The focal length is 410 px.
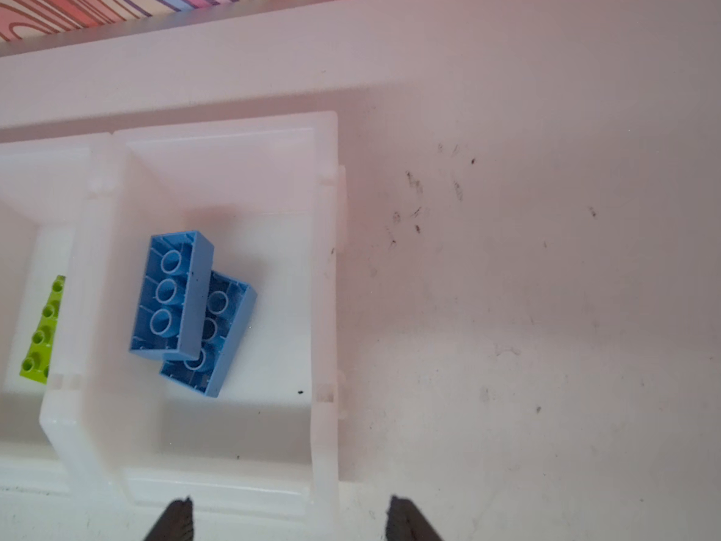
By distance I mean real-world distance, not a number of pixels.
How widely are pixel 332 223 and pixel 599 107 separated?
205 mm

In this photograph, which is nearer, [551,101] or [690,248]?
[690,248]

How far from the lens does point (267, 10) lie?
349mm

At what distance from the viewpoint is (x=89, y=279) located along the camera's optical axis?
17.5 centimetres

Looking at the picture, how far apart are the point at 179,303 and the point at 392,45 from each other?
0.232 m

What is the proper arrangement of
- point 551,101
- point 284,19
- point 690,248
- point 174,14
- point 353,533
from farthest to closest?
1. point 174,14
2. point 284,19
3. point 551,101
4. point 690,248
5. point 353,533

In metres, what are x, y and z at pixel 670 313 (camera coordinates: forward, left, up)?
(0.249, -0.158, -0.022)

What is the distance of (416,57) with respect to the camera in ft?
1.018

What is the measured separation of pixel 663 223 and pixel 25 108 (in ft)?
1.536

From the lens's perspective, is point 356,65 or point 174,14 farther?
point 174,14

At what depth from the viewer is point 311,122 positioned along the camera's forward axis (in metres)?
0.200

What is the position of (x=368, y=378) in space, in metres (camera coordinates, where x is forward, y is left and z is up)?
(0.238, -0.002, -0.059)

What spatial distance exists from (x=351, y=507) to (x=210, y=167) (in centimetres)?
18.8

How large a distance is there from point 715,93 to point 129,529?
16.52 inches

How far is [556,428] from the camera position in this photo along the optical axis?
0.230 metres

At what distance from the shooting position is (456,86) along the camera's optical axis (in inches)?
11.84

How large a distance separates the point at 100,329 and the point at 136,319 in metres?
0.027

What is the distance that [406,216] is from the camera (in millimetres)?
270

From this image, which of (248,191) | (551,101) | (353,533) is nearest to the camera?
(353,533)

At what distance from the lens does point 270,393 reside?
9.14 inches

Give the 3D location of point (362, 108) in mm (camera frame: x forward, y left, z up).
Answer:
(298, 2, 106)

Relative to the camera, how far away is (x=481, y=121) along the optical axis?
29.1cm

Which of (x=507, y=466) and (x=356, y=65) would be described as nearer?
(x=507, y=466)
